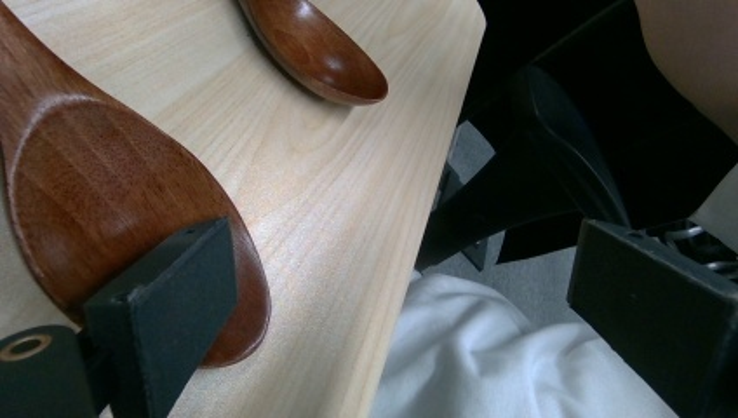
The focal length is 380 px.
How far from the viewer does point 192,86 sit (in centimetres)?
11.9

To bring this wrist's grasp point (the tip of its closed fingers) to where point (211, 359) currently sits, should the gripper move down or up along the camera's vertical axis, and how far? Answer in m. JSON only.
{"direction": "down", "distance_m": 0.028}

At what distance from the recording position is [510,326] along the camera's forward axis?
0.248m

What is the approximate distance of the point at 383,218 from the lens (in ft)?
0.525

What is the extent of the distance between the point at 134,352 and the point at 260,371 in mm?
55

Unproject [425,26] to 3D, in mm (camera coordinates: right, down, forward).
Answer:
(39, -126, 260)

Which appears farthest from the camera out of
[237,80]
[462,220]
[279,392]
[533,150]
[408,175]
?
[462,220]

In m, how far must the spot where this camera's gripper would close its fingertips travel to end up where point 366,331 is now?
0.042

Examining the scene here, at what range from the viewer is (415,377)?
0.685 feet

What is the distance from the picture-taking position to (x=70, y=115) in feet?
0.248

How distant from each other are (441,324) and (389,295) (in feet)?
0.361

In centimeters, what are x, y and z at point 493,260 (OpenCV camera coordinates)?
(46.3, 19.0, 140.9)

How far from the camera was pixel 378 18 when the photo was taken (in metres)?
0.218

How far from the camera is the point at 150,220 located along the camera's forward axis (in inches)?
3.18

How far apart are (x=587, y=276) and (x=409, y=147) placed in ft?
0.392

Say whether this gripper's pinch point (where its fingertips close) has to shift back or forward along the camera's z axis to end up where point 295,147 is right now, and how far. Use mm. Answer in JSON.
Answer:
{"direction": "forward", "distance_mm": 26}

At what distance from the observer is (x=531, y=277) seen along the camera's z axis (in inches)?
62.11

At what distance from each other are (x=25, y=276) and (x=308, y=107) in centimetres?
10.4

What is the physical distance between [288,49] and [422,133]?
0.290 ft

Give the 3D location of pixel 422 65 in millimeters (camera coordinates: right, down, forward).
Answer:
(33, -90, 235)

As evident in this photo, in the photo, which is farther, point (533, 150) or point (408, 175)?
point (533, 150)

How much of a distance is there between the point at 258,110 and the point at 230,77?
0.047 ft

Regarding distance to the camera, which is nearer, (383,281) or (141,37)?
(141,37)

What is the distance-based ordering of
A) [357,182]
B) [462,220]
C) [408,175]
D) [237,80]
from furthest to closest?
[462,220] → [408,175] → [357,182] → [237,80]

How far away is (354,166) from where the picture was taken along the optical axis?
0.520 ft

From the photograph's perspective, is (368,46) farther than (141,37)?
Yes

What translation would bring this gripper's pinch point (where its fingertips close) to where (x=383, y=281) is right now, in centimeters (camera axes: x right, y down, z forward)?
(-0.4, 2.0, 3.3)
